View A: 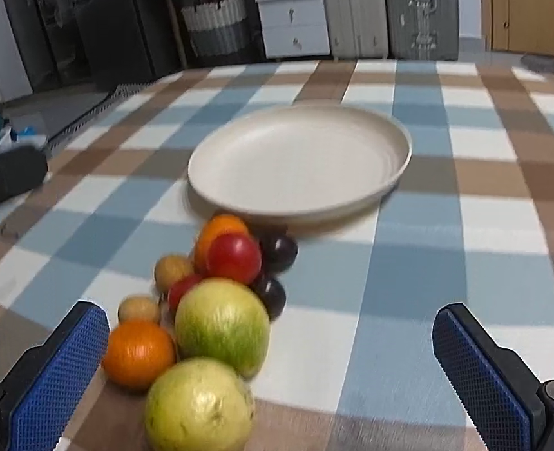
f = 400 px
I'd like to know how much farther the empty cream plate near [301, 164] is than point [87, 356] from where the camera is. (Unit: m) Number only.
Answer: 0.272
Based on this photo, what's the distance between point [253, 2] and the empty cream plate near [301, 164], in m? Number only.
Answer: 2.149
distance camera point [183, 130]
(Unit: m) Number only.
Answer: 0.487
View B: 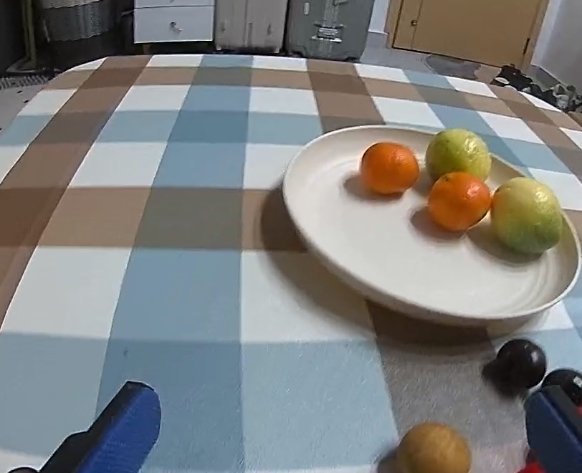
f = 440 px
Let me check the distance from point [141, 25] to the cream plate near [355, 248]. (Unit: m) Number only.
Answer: 2.220
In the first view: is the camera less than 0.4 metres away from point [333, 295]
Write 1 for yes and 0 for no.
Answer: 1
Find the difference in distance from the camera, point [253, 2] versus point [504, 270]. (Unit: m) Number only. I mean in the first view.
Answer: 1.861
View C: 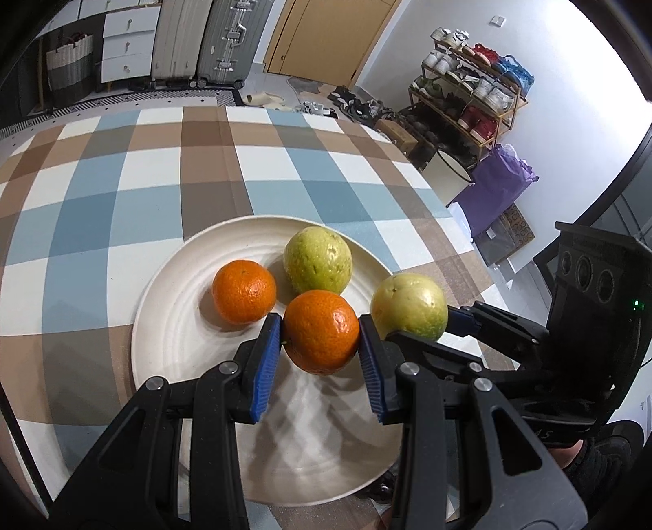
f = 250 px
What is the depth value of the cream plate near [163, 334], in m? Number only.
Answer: 0.143
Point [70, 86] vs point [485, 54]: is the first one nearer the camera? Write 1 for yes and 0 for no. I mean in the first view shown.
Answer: 0
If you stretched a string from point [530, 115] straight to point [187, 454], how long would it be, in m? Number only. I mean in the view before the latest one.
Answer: 0.639
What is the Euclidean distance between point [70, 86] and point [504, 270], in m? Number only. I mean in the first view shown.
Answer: 3.366
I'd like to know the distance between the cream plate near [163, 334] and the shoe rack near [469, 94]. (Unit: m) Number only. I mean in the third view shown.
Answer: 1.809
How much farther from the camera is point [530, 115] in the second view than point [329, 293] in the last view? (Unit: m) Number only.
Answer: 0.451
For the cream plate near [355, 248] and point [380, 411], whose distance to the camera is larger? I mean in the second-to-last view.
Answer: cream plate near [355, 248]
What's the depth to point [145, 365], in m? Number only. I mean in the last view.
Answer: 0.117
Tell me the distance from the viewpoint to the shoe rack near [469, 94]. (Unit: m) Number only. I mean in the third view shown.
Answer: 1.135
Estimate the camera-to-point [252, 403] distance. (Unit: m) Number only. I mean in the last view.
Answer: 0.066
